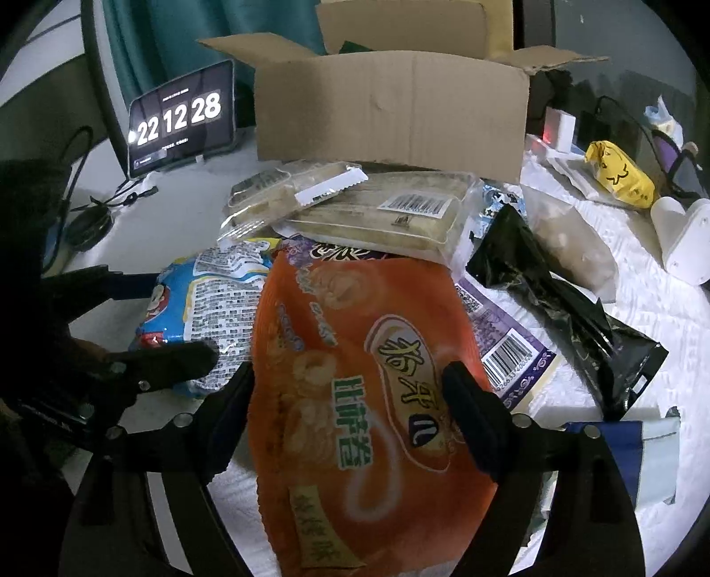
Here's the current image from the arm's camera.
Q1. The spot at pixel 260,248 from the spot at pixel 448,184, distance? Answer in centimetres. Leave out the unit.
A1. 13.0

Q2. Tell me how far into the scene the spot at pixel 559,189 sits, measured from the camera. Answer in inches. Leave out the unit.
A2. 9.0

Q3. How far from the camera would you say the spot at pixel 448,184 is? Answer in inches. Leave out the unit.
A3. 6.5

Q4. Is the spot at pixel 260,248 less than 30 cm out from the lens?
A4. yes

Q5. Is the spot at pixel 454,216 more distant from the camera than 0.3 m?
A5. no

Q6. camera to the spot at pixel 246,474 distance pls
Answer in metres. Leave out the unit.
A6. 0.097

